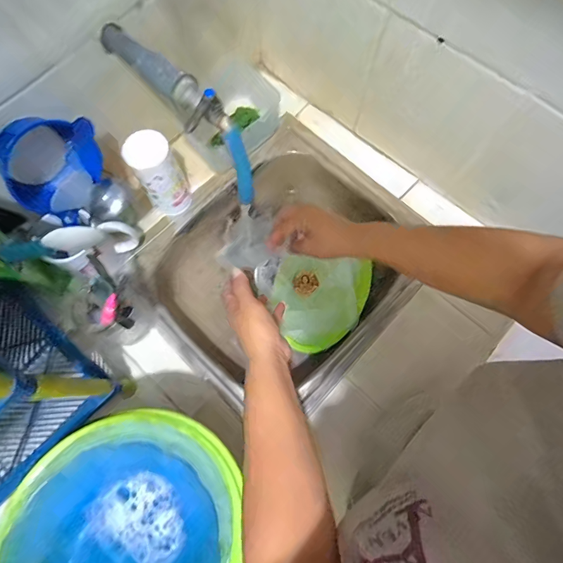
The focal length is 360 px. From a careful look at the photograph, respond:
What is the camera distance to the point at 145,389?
0.522 metres

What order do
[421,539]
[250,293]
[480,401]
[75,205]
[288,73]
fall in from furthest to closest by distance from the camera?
[288,73]
[75,205]
[250,293]
[480,401]
[421,539]

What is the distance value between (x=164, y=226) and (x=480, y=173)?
50.8 centimetres

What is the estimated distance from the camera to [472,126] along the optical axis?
48.4cm

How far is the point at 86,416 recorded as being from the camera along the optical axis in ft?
1.716

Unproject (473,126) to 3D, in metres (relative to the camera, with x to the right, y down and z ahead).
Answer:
(0.261, -0.211, 0.483)

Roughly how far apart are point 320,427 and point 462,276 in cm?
28.5

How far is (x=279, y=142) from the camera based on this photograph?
2.177 ft

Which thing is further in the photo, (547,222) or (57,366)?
(547,222)

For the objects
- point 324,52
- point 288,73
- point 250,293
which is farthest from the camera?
point 288,73

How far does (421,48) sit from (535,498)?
0.488 m

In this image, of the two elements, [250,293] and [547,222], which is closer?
[250,293]

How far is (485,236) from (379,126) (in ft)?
1.058

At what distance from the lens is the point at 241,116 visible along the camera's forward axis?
0.619 meters

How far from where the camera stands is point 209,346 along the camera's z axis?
1.995 feet

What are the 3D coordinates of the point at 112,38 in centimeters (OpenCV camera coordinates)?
(-20.5, -29.5, 43.1)

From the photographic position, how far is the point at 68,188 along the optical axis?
1.563ft

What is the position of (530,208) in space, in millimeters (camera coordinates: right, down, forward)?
(366, -108, 523)

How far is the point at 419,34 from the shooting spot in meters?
0.439

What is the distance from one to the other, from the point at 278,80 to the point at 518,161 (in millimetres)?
450

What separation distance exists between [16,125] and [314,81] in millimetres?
458

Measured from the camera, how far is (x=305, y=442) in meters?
0.360
